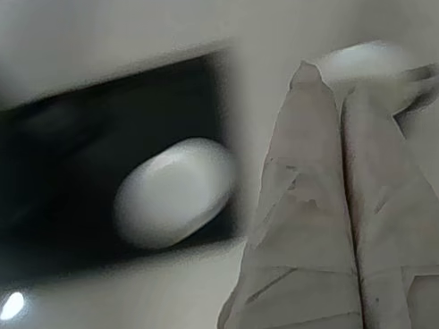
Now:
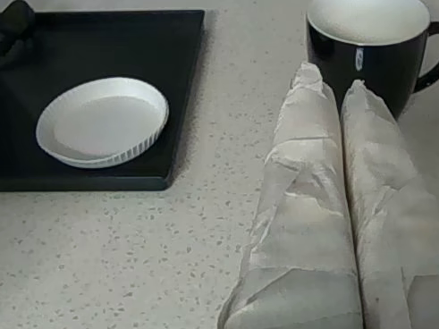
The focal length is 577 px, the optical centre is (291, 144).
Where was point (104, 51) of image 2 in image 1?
[151, 112]
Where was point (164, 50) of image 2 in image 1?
[199, 100]
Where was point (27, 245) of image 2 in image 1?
[157, 307]
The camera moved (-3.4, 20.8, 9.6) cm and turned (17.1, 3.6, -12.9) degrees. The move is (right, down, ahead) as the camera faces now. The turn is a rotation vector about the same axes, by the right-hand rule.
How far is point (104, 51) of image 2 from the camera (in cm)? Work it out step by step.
Same point in image 1: (151, 112)
Lens distortion: small
With the camera's turn undone = (151, 112) rotated by (-17.1, -3.6, 12.9) degrees = (100, 250)
Disparity in y = 250 - 51 = 199 px
Pixels from centre = 250 - 144 = 106 px
Depth = (focal length * move down - pixels from centre * move ahead) / disparity = (577 * 20.8 - 106 * 9.6) / 199 = (12001.6 - 1017.6) / 199 = 10984 / 199 = 55.2 cm
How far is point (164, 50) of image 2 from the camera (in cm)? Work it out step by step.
Same point in image 1: (199, 100)
Lens distortion: small
With the camera's turn undone = (199, 100) rotated by (-17.1, -3.6, 12.9) degrees = (152, 249)
Disparity in y = 249 - 50 = 199 px
Pixels from centre = 249 - 144 = 105 px
Depth = (focal length * move down - pixels from centre * move ahead) / disparity = (577 * 20.8 - 105 * 9.6) / 199 = (12001.6 - 1008) / 199 = 10993.6 / 199 = 55.2 cm
